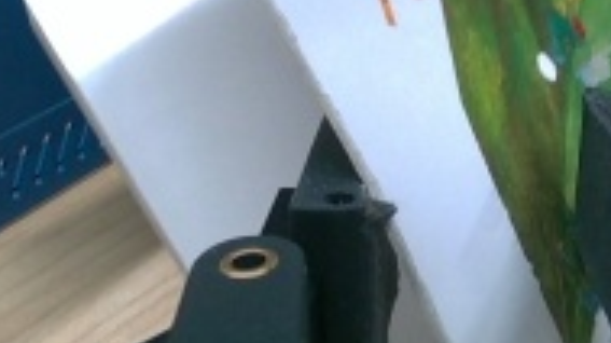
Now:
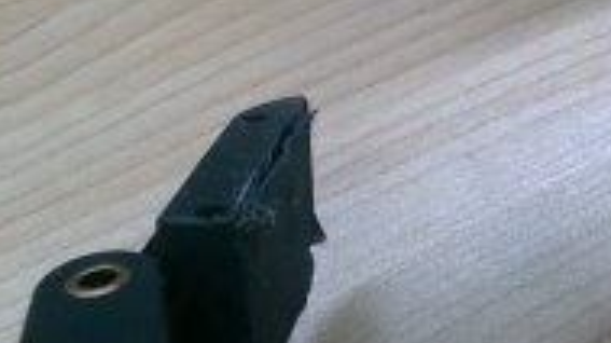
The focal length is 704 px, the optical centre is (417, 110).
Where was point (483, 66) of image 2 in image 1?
out of view
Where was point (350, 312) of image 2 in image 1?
out of view
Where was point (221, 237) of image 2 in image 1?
on the gripper
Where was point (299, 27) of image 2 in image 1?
out of view
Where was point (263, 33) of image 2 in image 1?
out of view
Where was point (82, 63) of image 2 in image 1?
out of view
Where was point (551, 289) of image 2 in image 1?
out of view
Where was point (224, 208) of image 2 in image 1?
on the gripper
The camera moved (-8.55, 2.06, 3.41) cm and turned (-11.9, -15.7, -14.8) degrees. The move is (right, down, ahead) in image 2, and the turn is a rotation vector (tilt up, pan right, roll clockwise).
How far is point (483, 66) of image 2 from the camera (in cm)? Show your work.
Same point in image 1: out of view, so can't triangulate
Estimated depth ~ 14.8 cm
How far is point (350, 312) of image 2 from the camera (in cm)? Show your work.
Same point in image 1: out of view, so can't triangulate
Estimated depth ~ 11.7 cm
